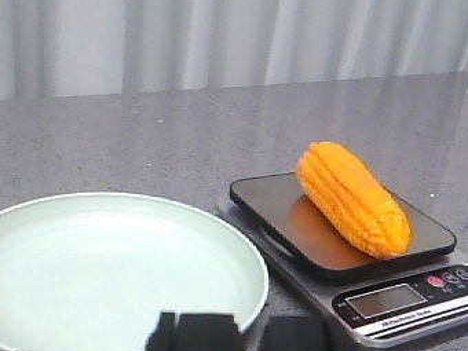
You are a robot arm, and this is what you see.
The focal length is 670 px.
If the corn were slid straight up to the top edge of the photo, would it still be in the left half?
no
A card covers exactly one half of the image, right or left. Which half must it be if the corn is hidden?
right
If you stood behind the camera looking the way it points, which hand would be on the side of the scale seen at [392, 302]: right or left?
right
